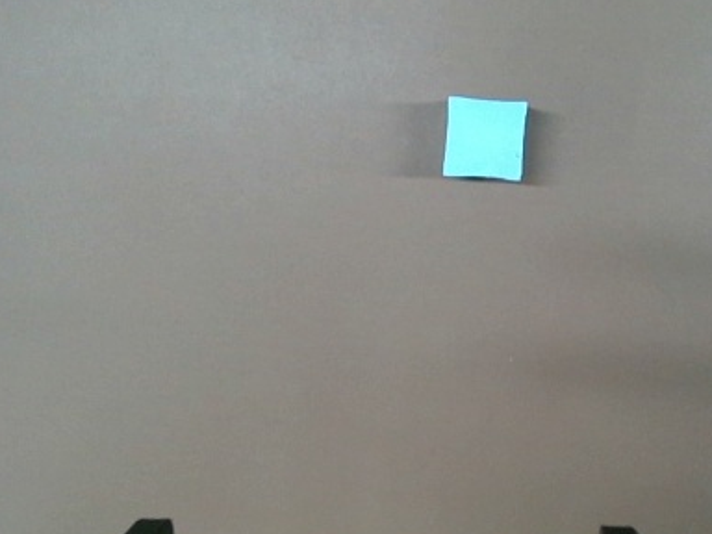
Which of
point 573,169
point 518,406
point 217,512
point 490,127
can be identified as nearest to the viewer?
point 490,127

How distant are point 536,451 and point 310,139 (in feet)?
1.121

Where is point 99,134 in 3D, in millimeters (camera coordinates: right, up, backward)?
(-219, 114, -649)

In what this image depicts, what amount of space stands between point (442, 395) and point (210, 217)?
0.258m

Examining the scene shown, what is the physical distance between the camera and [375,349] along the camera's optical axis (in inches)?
25.34

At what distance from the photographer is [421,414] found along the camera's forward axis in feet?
2.124

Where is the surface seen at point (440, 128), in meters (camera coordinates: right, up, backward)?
(0.071, 0.115, -0.601)

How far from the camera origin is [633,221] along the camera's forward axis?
58.8 centimetres

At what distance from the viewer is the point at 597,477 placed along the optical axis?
63.1 centimetres

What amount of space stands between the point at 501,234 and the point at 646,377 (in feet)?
0.594

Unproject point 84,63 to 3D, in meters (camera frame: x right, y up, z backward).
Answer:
(-0.228, 0.171, -0.640)

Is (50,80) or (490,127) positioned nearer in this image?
(490,127)

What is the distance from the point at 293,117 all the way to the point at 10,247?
0.287 metres

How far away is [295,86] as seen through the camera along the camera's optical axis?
61.5cm

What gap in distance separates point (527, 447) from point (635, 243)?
207 mm

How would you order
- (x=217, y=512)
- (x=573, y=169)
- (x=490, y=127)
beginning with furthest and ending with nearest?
(x=217, y=512) > (x=573, y=169) > (x=490, y=127)

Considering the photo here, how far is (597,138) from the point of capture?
1.907 ft

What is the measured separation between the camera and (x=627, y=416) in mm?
617

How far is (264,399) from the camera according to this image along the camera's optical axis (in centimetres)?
66.9

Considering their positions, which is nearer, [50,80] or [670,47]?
[670,47]

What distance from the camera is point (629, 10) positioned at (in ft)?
1.840

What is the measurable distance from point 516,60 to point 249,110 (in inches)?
8.92

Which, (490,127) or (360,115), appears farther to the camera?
(360,115)
